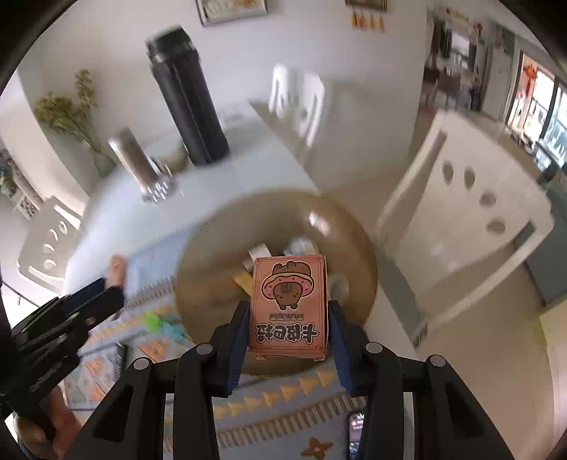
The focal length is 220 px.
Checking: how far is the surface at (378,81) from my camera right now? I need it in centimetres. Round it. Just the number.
85
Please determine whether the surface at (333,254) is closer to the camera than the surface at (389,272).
Yes.
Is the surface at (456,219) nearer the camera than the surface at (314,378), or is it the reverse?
surface at (314,378)
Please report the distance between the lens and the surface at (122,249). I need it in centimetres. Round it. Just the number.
42
